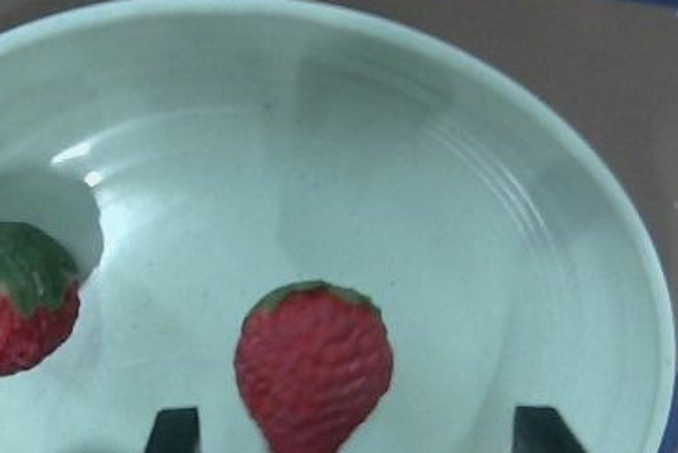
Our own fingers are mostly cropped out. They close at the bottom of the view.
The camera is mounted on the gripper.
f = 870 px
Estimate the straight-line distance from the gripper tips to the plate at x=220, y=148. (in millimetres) Approx. 67 mm
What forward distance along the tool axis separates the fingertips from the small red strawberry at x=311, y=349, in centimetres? Approx. 3.1 cm
